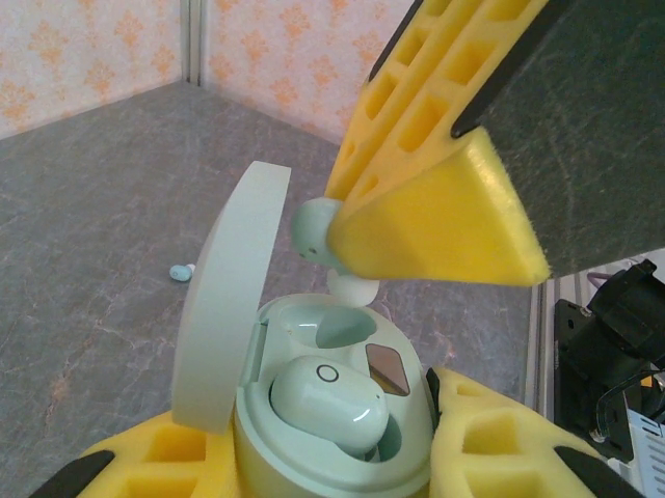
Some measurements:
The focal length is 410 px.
> camera to the spot at (475, 204) distance pls
6.5 centimeters
> quick check: the spot at (92, 404) or the spot at (213, 165) closer to cam?
the spot at (92, 404)
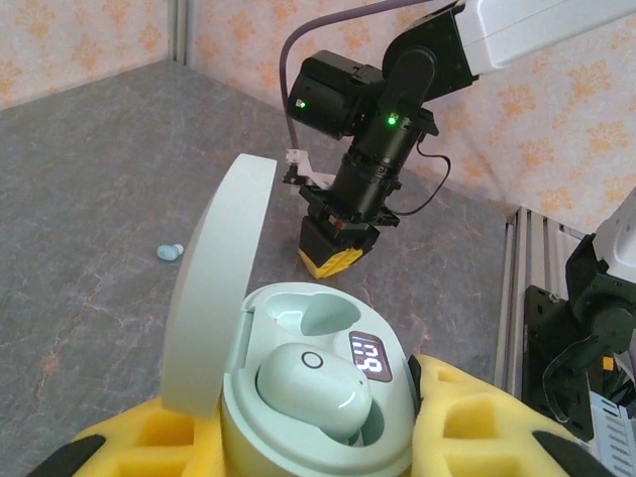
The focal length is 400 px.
> camera to the spot at (289, 452) distance pls
6.1 centimeters
> quick check: the spot at (120, 143) or the spot at (154, 107) closer to cam?
the spot at (120, 143)
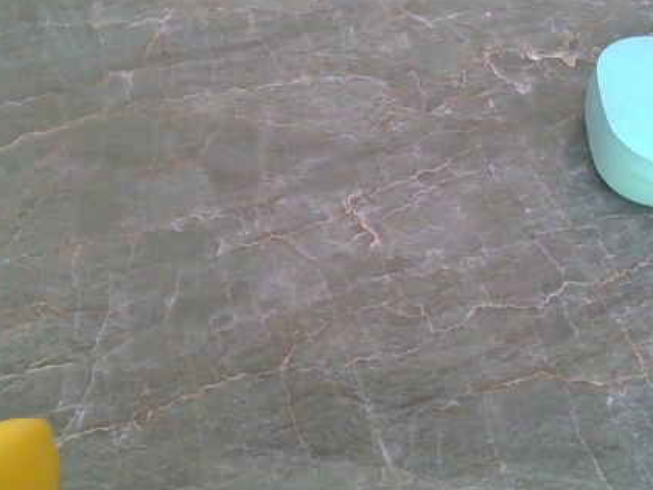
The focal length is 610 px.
> camera to the spot at (544, 378) distance pls
16.3 centimeters
> quick check: the spot at (260, 450) or the spot at (437, 167) closer to cam?
the spot at (260, 450)
